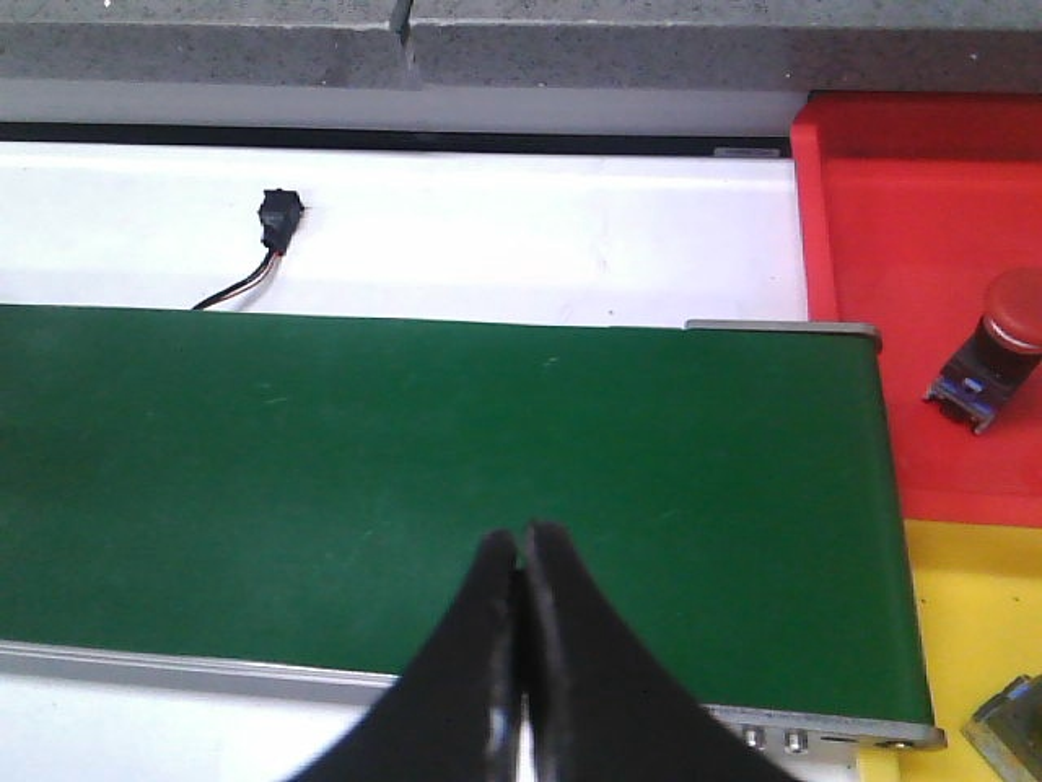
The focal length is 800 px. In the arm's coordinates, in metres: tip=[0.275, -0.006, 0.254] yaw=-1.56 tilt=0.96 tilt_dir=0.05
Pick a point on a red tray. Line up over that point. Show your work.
Red tray: at (920, 186)
Spot straight below the gripper: (571, 774)
Gap right in the picture ~ 0.206 m
Gap up in the picture ~ 0.298 m
Picture right, in the arm's axes = (cos(yaw), sin(yaw)) = (cos(-1.56), sin(-1.56)) = (0.011, -1.000)
Picture up, in the arm's axes = (-sin(yaw), cos(yaw)) = (1.000, 0.011)
Move = gap right * picture right + gap up * picture up = 0.206 * (0.011, -1.000) + 0.298 * (1.000, 0.011) = (0.300, -0.203) m
New position = tip + move = (0.275, -0.006) + (0.300, -0.203) = (0.575, -0.209) m
Distance to move = sqrt(0.300**2 + (-0.203)**2) = 0.362 m
Lined up to begin with (within 0.02 m)? 0.362 >= 0.02, so no
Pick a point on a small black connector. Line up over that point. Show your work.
Small black connector: at (280, 212)
Spot straight below the gripper: (571, 774)
Gap right in the picture ~ -0.156 m
Gap up in the picture ~ 0.304 m
Picture right, in the arm's axes = (cos(yaw), sin(yaw)) = (cos(-1.56), sin(-1.56)) = (0.011, -1.000)
Picture up, in the arm's axes = (-sin(yaw), cos(yaw)) = (1.000, 0.011)
Move = gap right * picture right + gap up * picture up = -0.156 * (0.011, -1.000) + 0.304 * (1.000, 0.011) = (0.302, 0.159) m
New position = tip + move = (0.275, -0.006) + (0.302, 0.159) = (0.577, 0.153) m
Distance to move = sqrt(0.302**2 + 0.159**2) = 0.341 m
Lined up to begin with (within 0.02 m)? 0.341 >= 0.02, so no
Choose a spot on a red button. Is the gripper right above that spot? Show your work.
Red button: at (1015, 292)
Spot straight below the gripper: (571, 774)
Gap right in the picture ~ 0.184 m
Gap up in the picture ~ 0.166 m
Picture right, in the arm's axes = (cos(yaw), sin(yaw)) = (cos(-1.56), sin(-1.56)) = (0.011, -1.000)
Picture up, in the arm's axes = (-sin(yaw), cos(yaw)) = (1.000, 0.011)
Move = gap right * picture right + gap up * picture up = 0.184 * (0.011, -1.000) + 0.166 * (1.000, 0.011) = (0.168, -0.182) m
New position = tip + move = (0.275, -0.006) + (0.168, -0.182) = (0.443, -0.188) m
Distance to move = sqrt(0.168**2 + (-0.182)**2) = 0.248 m
Lined up (within 0.02 m)? 0.248 >= 0.02, so no
